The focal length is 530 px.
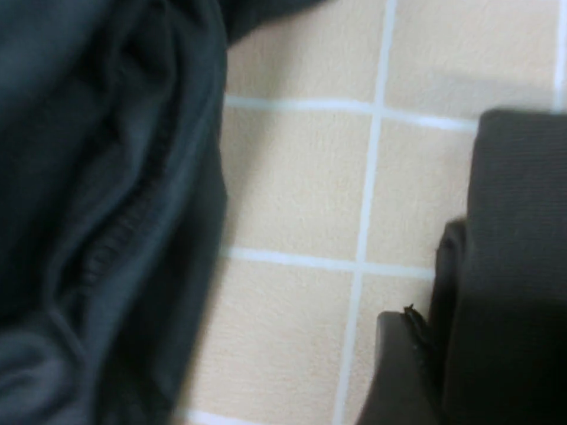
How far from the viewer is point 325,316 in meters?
0.125

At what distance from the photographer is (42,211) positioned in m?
0.111

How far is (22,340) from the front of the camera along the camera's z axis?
11.1cm

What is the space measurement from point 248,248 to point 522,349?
0.217 feet

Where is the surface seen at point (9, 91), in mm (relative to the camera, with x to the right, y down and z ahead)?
(-46, -21, 94)

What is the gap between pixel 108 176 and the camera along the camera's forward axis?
0.370 ft

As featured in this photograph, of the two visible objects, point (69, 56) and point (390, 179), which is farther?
point (390, 179)

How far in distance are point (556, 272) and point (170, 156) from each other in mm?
89

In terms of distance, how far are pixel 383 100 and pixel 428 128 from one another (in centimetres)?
1.3

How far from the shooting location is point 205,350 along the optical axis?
0.123m

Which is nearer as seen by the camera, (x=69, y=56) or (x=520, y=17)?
(x=69, y=56)

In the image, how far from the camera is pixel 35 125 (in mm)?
103

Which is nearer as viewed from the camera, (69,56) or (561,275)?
(69,56)

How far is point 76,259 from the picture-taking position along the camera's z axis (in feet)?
0.374

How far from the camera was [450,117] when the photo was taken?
0.427 ft

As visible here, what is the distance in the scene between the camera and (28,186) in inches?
4.19

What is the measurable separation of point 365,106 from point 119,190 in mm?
61

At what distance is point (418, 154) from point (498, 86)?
27mm

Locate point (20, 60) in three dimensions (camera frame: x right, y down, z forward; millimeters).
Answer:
(-44, -25, 91)

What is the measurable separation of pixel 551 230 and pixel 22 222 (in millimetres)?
114

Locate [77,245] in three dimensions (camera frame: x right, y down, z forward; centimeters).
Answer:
(-4.3, 0.7, 11.3)
